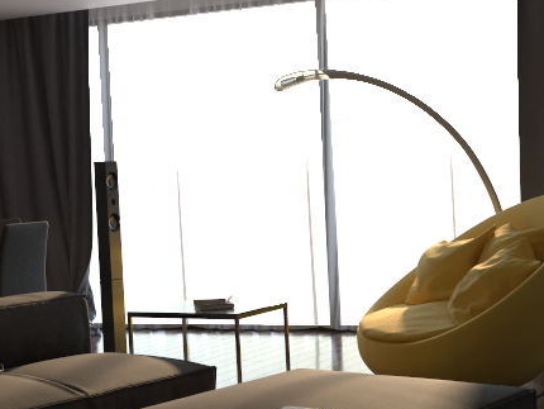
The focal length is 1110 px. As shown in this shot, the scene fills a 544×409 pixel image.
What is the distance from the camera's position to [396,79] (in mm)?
7978

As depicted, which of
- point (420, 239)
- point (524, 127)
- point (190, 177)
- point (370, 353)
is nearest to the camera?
point (370, 353)

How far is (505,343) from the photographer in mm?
5020

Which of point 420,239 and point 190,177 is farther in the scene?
point 190,177

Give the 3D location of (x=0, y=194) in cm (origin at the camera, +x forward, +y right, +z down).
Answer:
(925, -224, -8)

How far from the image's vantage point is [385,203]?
8.05m

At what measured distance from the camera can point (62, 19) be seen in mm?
8921

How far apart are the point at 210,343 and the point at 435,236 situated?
1.77 m

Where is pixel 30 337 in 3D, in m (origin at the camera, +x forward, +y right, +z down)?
(4.82, -1.04, 0.57)

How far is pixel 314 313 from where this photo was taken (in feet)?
27.1

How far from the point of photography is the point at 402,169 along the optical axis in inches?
314

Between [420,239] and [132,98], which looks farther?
[132,98]

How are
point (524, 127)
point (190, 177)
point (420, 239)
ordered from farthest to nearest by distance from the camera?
point (190, 177)
point (420, 239)
point (524, 127)

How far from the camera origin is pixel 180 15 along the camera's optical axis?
8638mm

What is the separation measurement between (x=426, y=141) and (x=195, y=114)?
1.84m

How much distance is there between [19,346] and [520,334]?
222 centimetres

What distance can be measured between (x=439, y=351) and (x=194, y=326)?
388 cm

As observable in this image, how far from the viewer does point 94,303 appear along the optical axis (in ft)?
29.5

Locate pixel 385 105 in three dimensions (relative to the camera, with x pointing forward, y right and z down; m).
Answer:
(7.94, 0.81, -0.70)

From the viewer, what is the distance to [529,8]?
7.20m

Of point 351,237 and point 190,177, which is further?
point 190,177

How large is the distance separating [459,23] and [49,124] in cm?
337

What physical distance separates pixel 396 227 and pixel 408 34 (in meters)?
1.37
